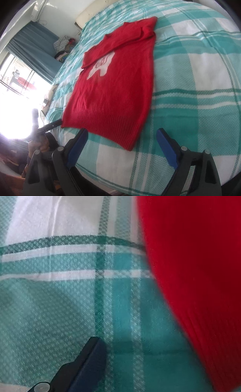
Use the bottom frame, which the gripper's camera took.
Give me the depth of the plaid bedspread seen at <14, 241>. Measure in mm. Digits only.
149
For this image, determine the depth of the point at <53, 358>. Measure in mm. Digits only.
116
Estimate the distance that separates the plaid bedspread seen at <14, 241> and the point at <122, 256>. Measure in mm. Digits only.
80
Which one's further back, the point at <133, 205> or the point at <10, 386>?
point at <133, 205>
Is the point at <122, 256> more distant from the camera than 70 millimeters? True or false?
true
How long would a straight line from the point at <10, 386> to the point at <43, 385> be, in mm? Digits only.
41
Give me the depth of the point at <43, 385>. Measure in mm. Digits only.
83
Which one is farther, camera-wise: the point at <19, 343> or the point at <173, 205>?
point at <173, 205>
